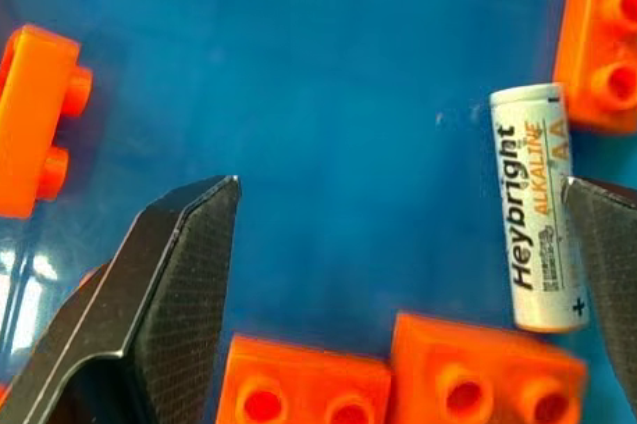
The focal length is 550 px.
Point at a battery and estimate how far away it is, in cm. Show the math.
Location: (540, 207)
Opposite edges: (526, 86), (550, 331)
Size in the image = √((550 − 526)² + (331 − 86)²) = 246 px
Real size ≈ 5.3 cm
Distance from the camera = focal length × real size ÷ size in the image = 550 × 5.3 ÷ 246 = 11.8 cm
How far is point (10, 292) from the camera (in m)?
0.118
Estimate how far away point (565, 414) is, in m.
0.107
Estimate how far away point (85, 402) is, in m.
0.058
